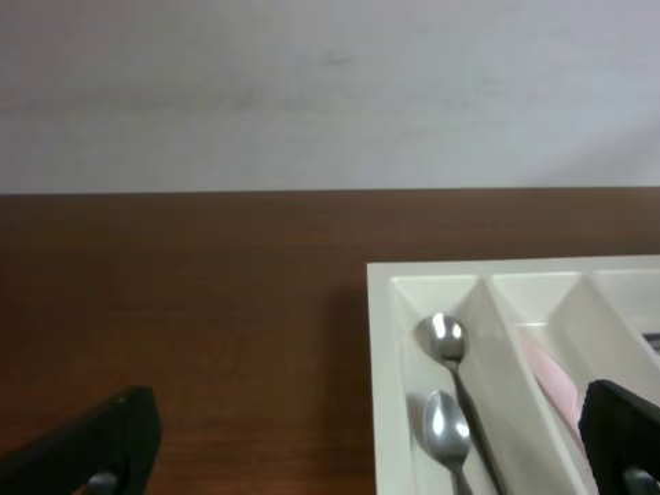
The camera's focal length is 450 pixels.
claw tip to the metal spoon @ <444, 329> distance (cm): 25
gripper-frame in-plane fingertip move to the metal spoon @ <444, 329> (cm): right by 5, then down by 13
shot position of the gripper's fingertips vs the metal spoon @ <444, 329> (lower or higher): lower
